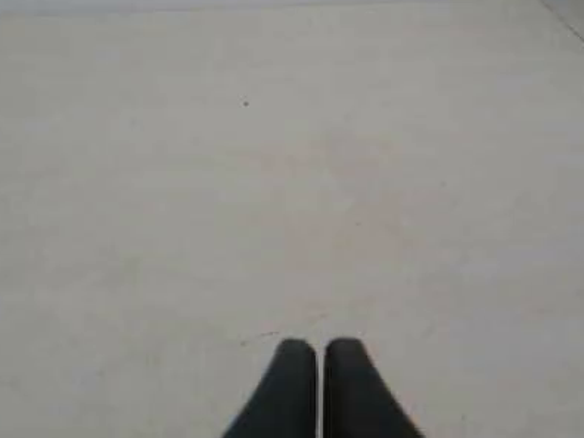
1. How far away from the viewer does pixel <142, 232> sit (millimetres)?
about 409 mm
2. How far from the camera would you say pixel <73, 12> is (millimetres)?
about 638 mm
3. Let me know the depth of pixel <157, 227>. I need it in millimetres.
about 413 mm
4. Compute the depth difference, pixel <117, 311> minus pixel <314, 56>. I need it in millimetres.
about -227 mm
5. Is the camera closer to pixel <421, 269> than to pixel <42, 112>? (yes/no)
yes
